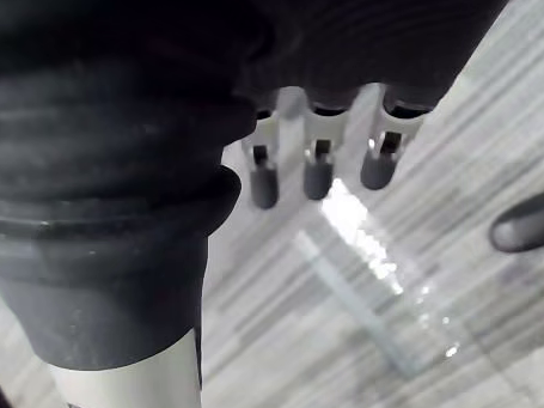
Q: Which is nearest the camera out of the spot at (x=227, y=175) and the spot at (x=275, y=407)?
A: The spot at (x=227, y=175)
Q: How much distance separates the camera from the spot at (x=267, y=72)?
A: About 73 millimetres
Q: Answer this for the image: the spot at (x=46, y=387) closer to the camera than the spot at (x=349, y=379)? (yes/no)
A: No
Q: What distance separates the spot at (x=500, y=53) from the spot at (x=267, y=72)?
A: About 571 millimetres
Q: Where along the depth axis is the spot at (x=500, y=53), counting from the camera?
A: About 510 millimetres
Q: I need to know: is the spot at (x=541, y=232) over 300 millimetres from the camera? (yes/no)
A: Yes
Q: How far is it from the spot at (x=541, y=232) over to the spot at (x=349, y=379)?
A: About 378 millimetres
